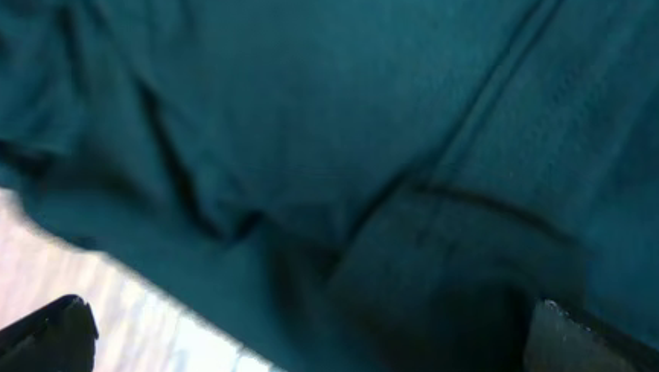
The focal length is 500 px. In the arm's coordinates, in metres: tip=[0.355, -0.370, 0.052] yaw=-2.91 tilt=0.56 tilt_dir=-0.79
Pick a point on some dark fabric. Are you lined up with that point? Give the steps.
Dark fabric: pixel (394, 98)
Spot straight below the gripper: (368, 268)
Gap right in the image ≈ 0.007 m
Gap up in the image ≈ 0.051 m
Image right, in the arm's axes = (cos(yaw), sin(yaw)) = (cos(-2.91), sin(-2.91)) = (-0.973, -0.230)
Image up, in the arm's axes = (-sin(yaw), cos(yaw)) = (0.230, -0.973)
Move = gap right * image right + gap up * image up = 0.007 * (-0.973, -0.230) + 0.051 * (0.230, -0.973) = (0.005, -0.051) m
Goal = tip + move = (0.355, -0.370) + (0.005, -0.051) = (0.360, -0.421) m
Length of the move = sqrt(0.005^2 + (-0.051)^2) = 0.051 m
Lined up (within 0.02 m)? 0.051 >= 0.02, so no
